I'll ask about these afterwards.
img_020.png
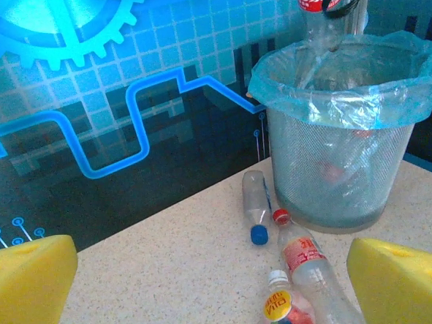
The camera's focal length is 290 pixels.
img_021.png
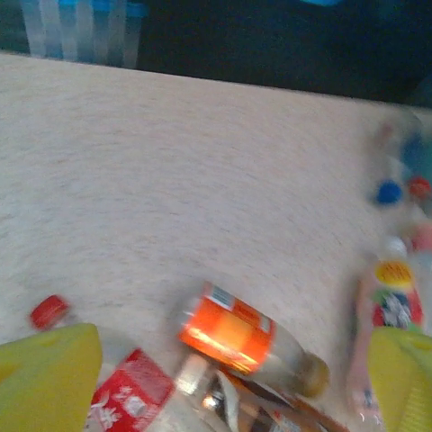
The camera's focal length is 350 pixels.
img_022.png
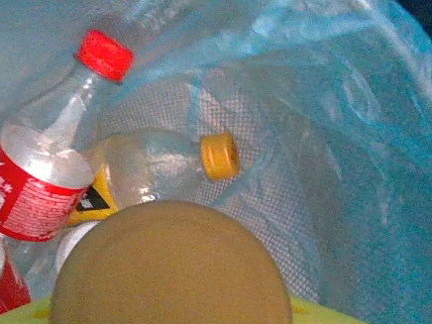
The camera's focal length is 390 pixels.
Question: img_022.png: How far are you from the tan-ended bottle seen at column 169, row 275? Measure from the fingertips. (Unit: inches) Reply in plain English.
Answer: The gap between the jaw tips and the tan-ended bottle seen at column 169, row 275 is about 1.5 in.

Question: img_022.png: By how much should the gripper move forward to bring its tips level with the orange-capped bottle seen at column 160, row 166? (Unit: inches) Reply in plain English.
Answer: In the gripper's forward direction, the gap from the tips to the orange-capped bottle seen at column 160, row 166 measures 6.9 in.

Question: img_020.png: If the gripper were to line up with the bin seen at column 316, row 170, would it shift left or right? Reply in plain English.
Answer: Measured against the claw, the bin seen at column 316, row 170 lies right.

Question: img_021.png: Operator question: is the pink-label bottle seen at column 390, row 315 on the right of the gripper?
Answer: Yes

